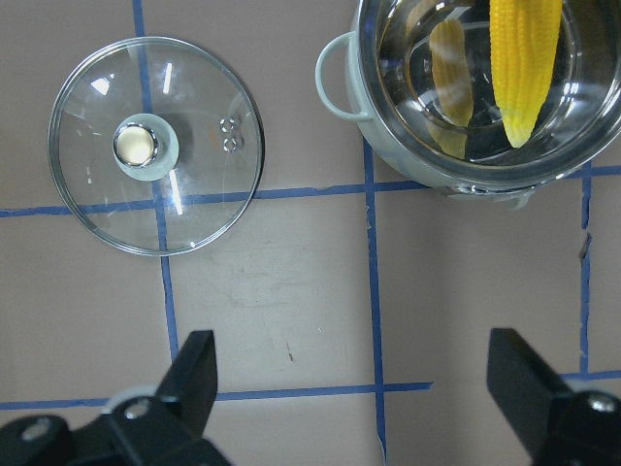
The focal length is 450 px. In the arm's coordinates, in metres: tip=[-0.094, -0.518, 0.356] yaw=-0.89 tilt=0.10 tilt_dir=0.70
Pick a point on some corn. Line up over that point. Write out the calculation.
Corn: pixel (525, 26)
Going straight down, the gripper lands at: (336, 233)
Offset right in the picture ≈ 0.125 m
Offset up in the picture ≈ 0.157 m
Picture right, in the arm's axes = (cos(yaw), sin(yaw)) = (cos(-0.89), sin(-0.89)) = (0.629, -0.777)
Picture up, in the arm's axes = (-sin(yaw), cos(yaw)) = (0.777, 0.629)
Move = offset right * picture right + offset up * picture up = 0.125 * (0.629, -0.777) + 0.157 * (0.777, 0.629) = (0.201, 0.002) m
Goal = tip + move = (-0.094, -0.518) + (0.201, 0.002) = (0.107, -0.516) m
Length of the move = sqrt(0.201^2 + 0.002^2) = 0.201 m
Lined up before moving (within 0.02 m)? 0.201 >= 0.02, so no
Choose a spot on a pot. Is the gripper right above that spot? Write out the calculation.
Pot: pixel (395, 111)
Going straight down, the gripper lands at: (336, 233)
Offset right in the picture ≈ 0.046 m
Offset up in the picture ≈ 0.113 m
Picture right, in the arm's axes = (cos(yaw), sin(yaw)) = (cos(-0.89), sin(-0.89)) = (0.629, -0.777)
Picture up, in the arm's axes = (-sin(yaw), cos(yaw)) = (0.777, 0.629)
Move = offset right * picture right + offset up * picture up = 0.046 * (0.629, -0.777) + 0.113 * (0.777, 0.629) = (0.117, 0.035) m
Goal = tip + move = (-0.094, -0.518) + (0.117, 0.035) = (0.023, -0.483) m
Length of the move = sqrt(0.117^2 + 0.035^2) = 0.122 m
Lined up (within 0.02 m)? 0.122 >= 0.02, so no
